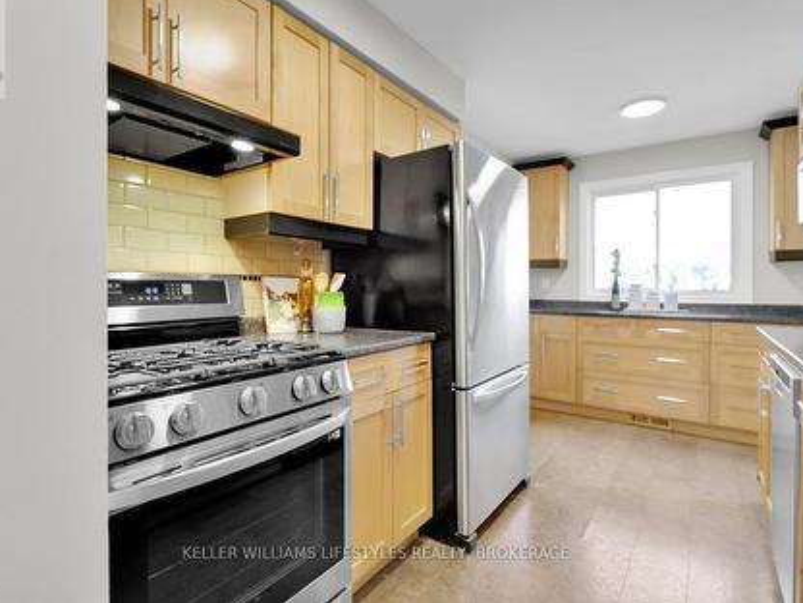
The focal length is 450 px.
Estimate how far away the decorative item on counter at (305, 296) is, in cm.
214.3
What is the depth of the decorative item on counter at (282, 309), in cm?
204.9
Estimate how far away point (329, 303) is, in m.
2.07
